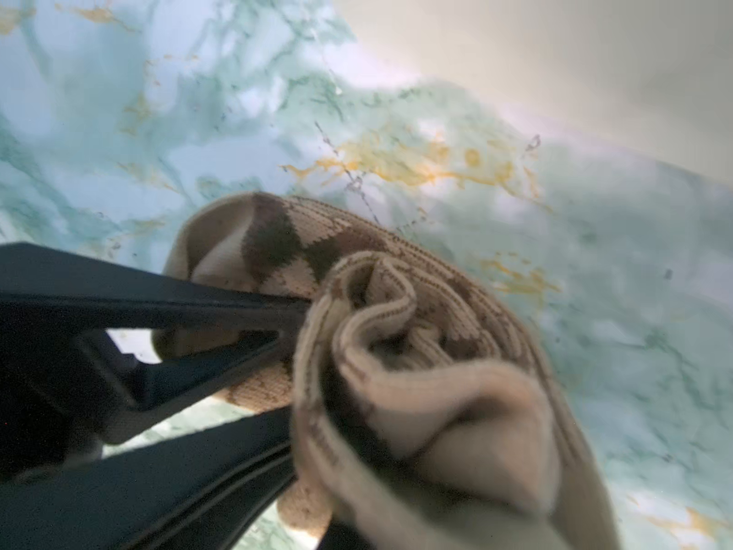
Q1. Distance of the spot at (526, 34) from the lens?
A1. 0.078 meters

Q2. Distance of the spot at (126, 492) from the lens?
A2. 0.058 meters

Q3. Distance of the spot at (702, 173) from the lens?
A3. 0.072 meters

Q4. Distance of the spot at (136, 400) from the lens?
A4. 0.103 meters

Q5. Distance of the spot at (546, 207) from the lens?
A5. 0.086 meters

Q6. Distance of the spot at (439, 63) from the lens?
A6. 0.087 meters

